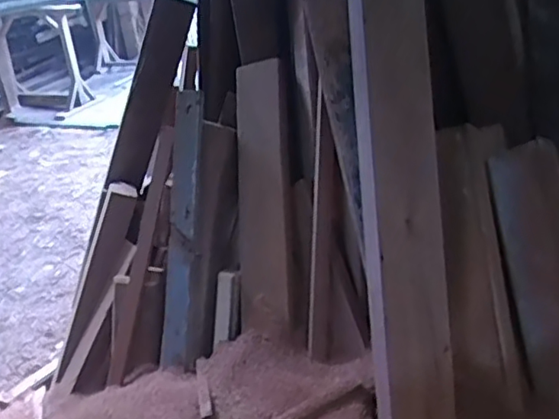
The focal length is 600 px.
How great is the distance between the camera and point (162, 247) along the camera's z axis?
141.8 centimetres

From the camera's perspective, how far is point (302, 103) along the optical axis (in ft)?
4.227

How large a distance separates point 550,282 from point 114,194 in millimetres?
991

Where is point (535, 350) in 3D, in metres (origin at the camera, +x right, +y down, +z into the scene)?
(0.478, 0.262, 1.126)

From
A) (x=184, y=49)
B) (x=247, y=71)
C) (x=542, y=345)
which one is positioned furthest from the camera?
(x=184, y=49)

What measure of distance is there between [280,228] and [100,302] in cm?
61.3

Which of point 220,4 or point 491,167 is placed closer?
point 491,167

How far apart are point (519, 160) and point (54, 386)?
4.389ft

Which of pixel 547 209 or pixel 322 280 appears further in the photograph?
pixel 322 280

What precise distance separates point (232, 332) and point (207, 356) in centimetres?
7.5

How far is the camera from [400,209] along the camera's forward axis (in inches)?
40.10

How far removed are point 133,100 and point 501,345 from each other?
1.022 m

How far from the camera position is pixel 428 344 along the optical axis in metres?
1.089

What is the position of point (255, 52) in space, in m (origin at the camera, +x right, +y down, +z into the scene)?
(-0.051, -0.341, 1.297)

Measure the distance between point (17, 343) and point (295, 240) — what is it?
1311mm

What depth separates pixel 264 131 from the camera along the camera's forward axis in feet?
4.019

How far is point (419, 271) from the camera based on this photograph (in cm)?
107.2

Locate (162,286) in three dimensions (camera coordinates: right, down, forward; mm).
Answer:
(-277, 184, 1414)

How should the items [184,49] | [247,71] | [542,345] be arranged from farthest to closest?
[184,49] > [247,71] > [542,345]

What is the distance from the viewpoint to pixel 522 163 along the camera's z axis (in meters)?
1.067

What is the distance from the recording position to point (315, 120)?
1.189 metres

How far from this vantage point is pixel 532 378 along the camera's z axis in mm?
1127
